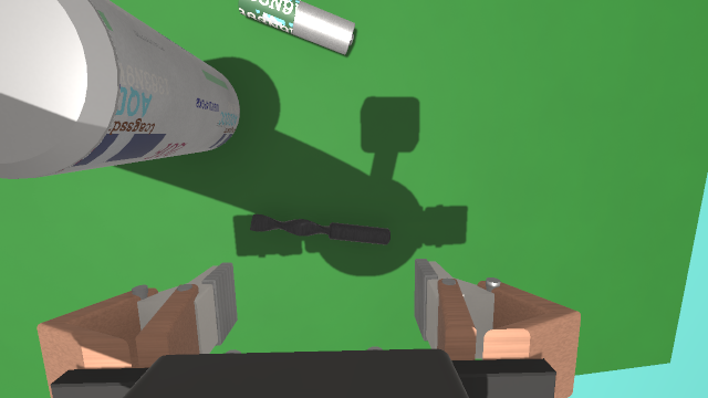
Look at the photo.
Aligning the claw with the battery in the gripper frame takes 0.6 inches to the left and 5.2 inches up.
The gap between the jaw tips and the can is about 4.0 inches.
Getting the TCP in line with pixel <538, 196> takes 6.0 inches to the right and 0.9 inches up.
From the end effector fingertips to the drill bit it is 3.1 inches.
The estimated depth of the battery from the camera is 7.1 inches.
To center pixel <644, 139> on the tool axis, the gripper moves 9.2 inches to the right and 2.6 inches up.
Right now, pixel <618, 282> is 10.6 inches from the gripper tips.
